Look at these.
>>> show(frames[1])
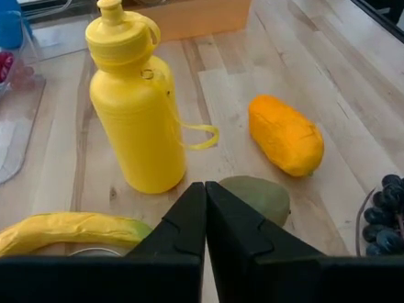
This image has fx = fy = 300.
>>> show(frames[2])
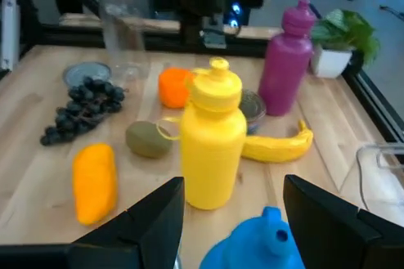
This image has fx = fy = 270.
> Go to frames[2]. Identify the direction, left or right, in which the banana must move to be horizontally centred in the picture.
left
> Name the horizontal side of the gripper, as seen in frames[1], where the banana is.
left
